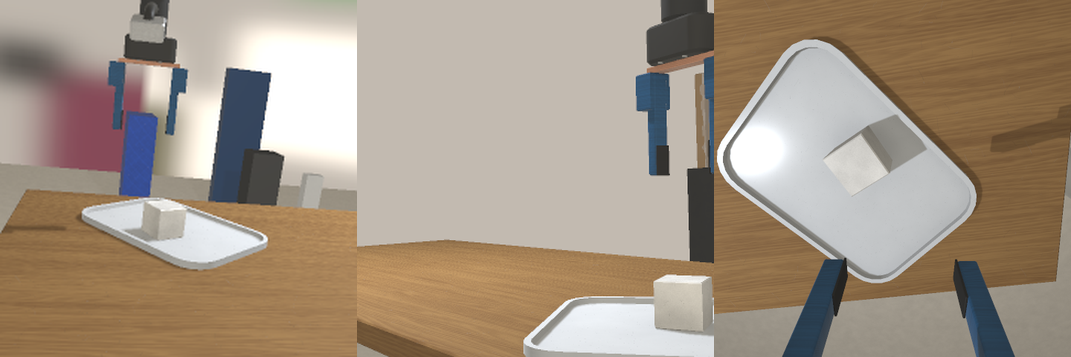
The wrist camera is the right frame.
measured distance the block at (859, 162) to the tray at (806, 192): 10.9 centimetres.
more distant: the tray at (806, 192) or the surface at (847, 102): The tray at (806, 192).
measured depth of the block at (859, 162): 25.3 centimetres.
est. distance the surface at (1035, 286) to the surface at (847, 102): 167.1 centimetres.
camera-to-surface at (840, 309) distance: 161.3 centimetres.
